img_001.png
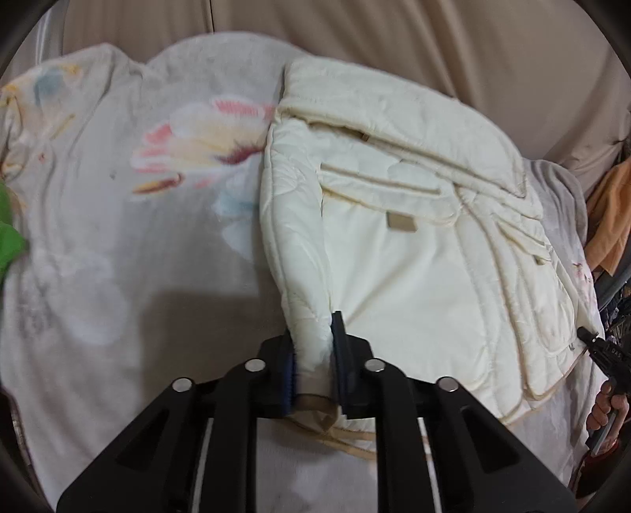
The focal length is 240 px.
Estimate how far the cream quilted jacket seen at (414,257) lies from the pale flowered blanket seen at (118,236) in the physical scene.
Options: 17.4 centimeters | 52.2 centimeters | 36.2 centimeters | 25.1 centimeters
25.1 centimeters
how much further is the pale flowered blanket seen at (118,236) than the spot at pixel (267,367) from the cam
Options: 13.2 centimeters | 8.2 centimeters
8.2 centimeters
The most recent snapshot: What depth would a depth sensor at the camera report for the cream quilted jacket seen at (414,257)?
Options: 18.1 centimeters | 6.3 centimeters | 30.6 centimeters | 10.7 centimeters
18.1 centimeters
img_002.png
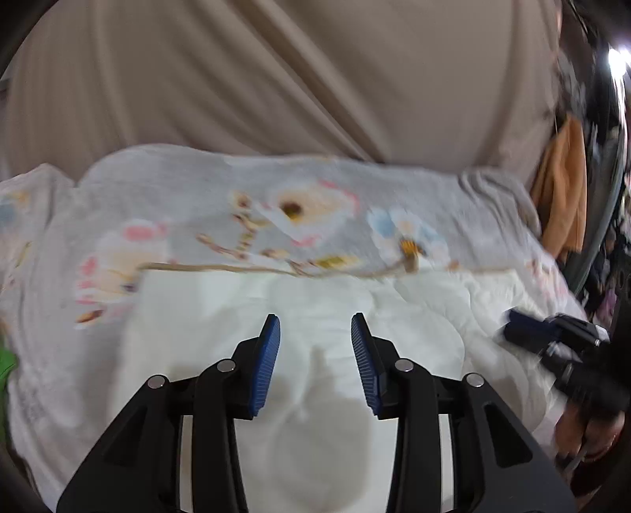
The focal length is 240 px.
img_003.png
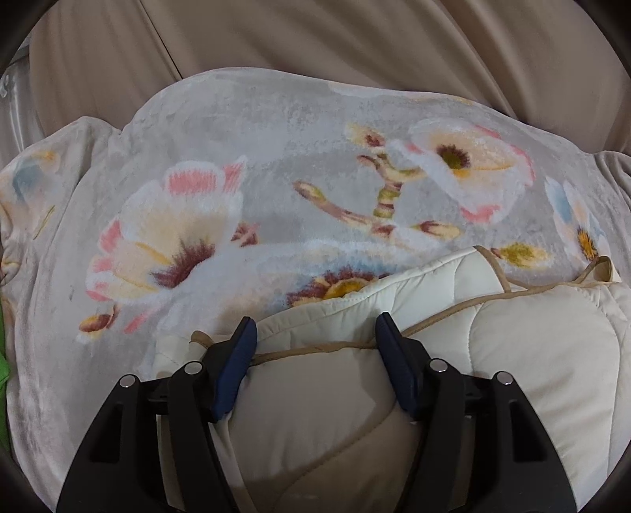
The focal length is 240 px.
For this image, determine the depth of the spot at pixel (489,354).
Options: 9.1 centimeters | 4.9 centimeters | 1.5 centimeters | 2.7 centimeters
9.1 centimeters
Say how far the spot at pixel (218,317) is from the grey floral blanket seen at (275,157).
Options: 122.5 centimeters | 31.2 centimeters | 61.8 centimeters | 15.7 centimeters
15.7 centimeters
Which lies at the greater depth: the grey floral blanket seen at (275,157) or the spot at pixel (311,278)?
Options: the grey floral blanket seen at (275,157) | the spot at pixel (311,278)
the grey floral blanket seen at (275,157)
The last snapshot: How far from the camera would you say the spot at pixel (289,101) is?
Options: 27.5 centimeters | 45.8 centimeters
27.5 centimeters
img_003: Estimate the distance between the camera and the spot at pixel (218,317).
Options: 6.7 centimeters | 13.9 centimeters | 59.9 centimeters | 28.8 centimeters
13.9 centimeters
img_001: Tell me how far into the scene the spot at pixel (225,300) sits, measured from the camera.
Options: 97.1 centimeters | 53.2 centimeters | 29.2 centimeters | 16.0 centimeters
16.0 centimeters
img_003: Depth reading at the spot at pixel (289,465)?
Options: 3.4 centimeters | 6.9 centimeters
6.9 centimeters
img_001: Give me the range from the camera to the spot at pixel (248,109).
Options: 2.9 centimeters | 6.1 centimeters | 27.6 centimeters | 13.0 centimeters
27.6 centimeters
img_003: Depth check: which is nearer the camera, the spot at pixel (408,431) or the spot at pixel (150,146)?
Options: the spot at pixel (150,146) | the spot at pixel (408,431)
the spot at pixel (408,431)
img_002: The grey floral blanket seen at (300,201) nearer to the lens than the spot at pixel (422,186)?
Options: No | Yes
Yes
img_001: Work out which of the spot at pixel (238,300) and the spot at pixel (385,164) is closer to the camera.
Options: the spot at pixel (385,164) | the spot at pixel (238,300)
the spot at pixel (238,300)
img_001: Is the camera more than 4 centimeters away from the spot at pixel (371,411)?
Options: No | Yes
Yes
